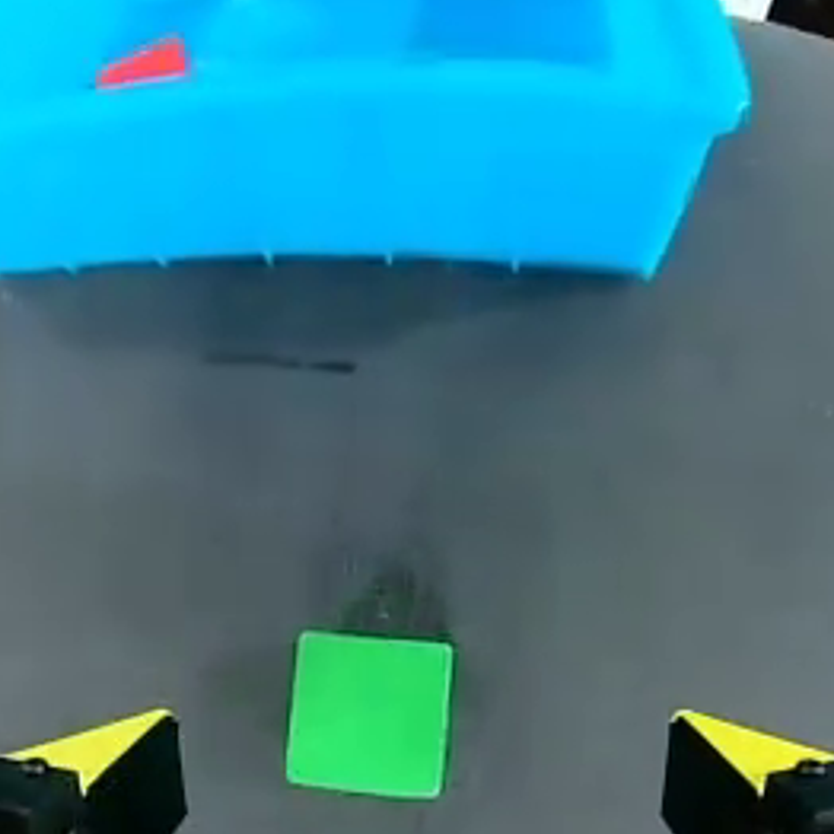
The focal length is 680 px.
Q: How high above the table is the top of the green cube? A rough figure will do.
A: 3 centimetres
